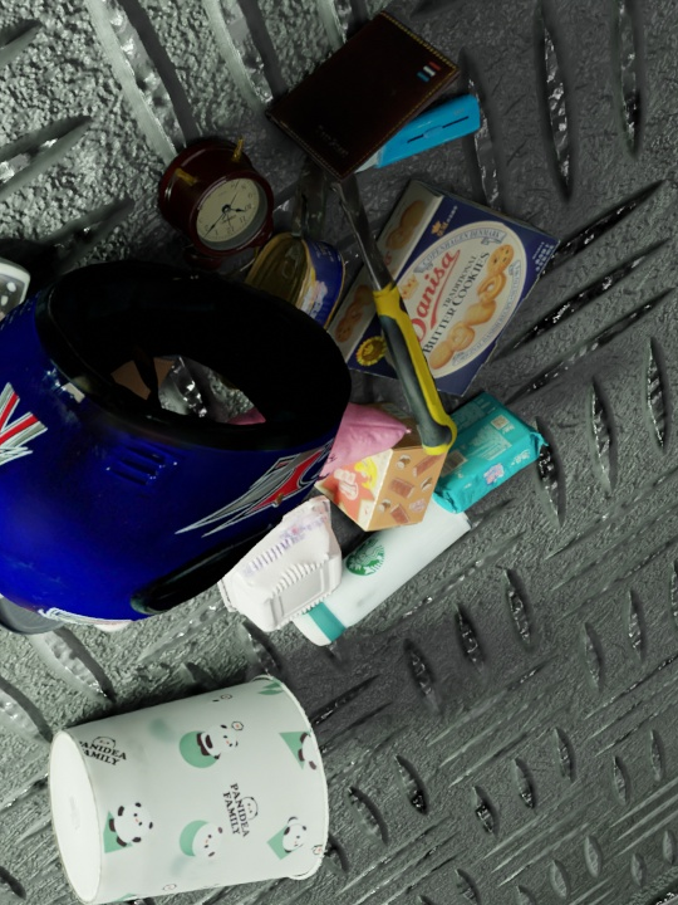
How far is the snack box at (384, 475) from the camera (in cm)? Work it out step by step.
Edges: (338, 508), (449, 446)
Physical span: about 12.9 cm
Apparent span = sqrt((449 - 338)^2 + (508 - 446)^2) = 127 px
Focal length: about 1150 px
Depth = focal length * physical span / apparent span = 1150 * 12.9 / 127 = 116.8 cm
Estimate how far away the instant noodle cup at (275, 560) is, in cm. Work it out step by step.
Edges: (226, 606), (330, 502)
Physical span: about 15.3 cm
Apparent span = sqrt((330 - 226)^2 + (606 - 502)^2) = 147 px
Depth = focal length * physical span / apparent span = 1150 * 15.3 / 147 = 119.7 cm
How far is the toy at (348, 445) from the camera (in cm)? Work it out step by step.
Edges: (232, 423), (394, 416)
Physical span: about 14.7 cm
Apparent span = sqrt((394 - 232)^2 + (423 - 416)^2) = 162 px
Depth = focal length * physical span / apparent span = 1150 * 14.7 / 162 = 104.4 cm
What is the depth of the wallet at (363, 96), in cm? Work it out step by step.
Edges: (300, 148), (421, 36)
Physical span: about 12.6 cm
Apparent span = sqrt((421 - 300)^2 + (148 - 36)^2) = 165 px
Depth = focal length * physical span / apparent span = 1150 * 12.6 / 165 = 87.8 cm
